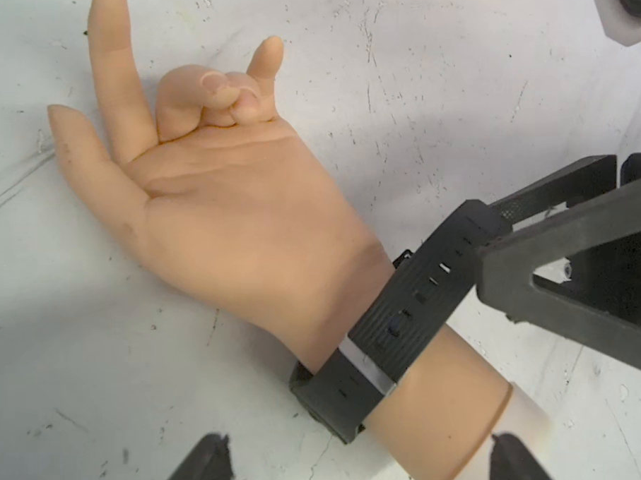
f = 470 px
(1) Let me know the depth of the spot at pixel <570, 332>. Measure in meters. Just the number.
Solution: 0.134
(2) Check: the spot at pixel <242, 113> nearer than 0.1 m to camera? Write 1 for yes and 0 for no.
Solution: 0
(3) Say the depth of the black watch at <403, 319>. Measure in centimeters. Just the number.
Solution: 16.5
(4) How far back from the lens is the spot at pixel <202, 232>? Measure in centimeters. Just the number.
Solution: 17.4
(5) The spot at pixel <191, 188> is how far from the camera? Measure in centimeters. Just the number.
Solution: 18.7
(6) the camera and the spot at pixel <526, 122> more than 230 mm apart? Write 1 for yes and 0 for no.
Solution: 1
